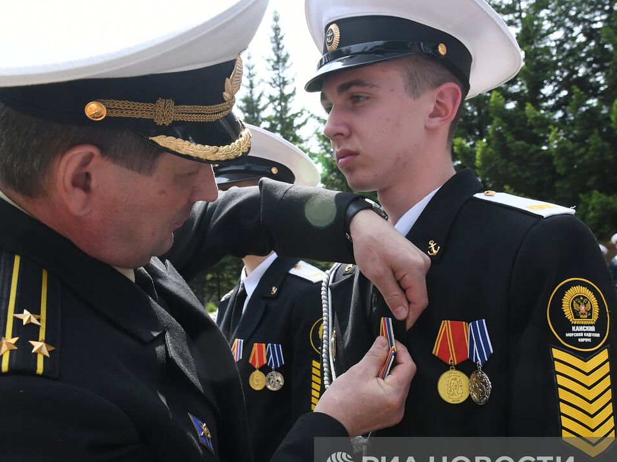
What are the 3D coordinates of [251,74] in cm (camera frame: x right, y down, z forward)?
(-301, -833, 3542)

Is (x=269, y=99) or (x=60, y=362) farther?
(x=269, y=99)

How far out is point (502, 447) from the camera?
1.78 meters

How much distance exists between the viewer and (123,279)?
1535 millimetres

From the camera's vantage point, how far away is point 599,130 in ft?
86.1

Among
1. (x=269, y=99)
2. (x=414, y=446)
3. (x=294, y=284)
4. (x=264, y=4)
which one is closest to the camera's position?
(x=264, y=4)

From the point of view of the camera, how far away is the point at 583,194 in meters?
26.7

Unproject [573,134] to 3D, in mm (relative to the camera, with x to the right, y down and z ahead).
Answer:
(10699, -3887, 26629)

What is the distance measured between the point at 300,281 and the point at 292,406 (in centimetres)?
77

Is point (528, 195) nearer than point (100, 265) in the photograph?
No

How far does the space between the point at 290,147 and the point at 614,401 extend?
126 inches

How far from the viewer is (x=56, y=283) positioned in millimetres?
1386

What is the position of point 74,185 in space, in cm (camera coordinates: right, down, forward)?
(-48, -9, 136)

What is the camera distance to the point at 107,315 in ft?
4.70

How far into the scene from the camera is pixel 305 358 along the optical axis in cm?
356

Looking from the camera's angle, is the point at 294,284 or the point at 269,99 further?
the point at 269,99

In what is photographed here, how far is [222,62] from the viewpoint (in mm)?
1479

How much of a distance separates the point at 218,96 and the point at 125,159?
0.27 meters

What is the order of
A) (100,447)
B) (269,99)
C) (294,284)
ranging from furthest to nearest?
(269,99) → (294,284) → (100,447)

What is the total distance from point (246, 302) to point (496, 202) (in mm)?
2331

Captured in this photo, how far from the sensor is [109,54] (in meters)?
1.24

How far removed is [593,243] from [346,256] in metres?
0.72

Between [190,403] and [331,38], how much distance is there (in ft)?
4.35
